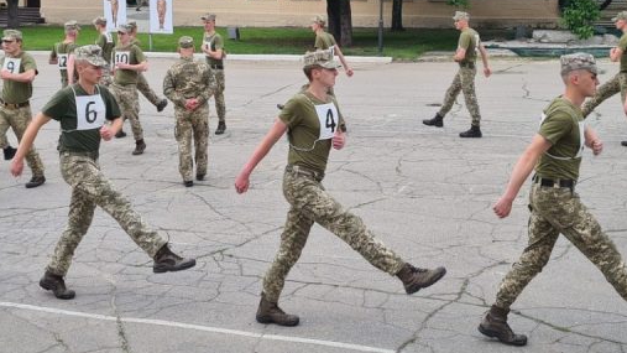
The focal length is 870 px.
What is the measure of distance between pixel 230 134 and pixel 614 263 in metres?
9.25

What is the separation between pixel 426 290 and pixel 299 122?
1.91 metres

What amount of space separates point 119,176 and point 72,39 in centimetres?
298

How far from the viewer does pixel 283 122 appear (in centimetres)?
605

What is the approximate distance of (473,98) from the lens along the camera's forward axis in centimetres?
1359

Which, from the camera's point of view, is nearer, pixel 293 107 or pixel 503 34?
pixel 293 107

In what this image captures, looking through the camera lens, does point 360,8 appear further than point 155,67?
Yes

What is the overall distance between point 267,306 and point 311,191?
36.1 inches

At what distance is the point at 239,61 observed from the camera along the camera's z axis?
2785 centimetres

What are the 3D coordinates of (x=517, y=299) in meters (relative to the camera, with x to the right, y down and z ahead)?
(1.52, 0.91, 6.64)

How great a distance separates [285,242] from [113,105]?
6.24ft

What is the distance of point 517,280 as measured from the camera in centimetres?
592

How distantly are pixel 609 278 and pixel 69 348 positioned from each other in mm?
3600

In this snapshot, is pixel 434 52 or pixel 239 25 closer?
pixel 434 52

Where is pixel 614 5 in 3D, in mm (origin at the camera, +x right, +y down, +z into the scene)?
(13463, -7677, 39223)

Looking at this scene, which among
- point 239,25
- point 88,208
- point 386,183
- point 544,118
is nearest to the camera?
point 544,118

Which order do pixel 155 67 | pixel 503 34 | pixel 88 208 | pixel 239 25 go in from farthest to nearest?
1. pixel 239 25
2. pixel 503 34
3. pixel 155 67
4. pixel 88 208

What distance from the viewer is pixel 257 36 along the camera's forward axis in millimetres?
36977

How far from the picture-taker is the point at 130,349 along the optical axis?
5.89 meters

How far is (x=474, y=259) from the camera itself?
782 cm

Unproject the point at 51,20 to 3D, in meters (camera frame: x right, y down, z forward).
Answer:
(-14.35, -8.52, 46.53)

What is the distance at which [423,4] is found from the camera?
133 ft

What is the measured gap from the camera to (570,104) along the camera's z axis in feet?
18.5
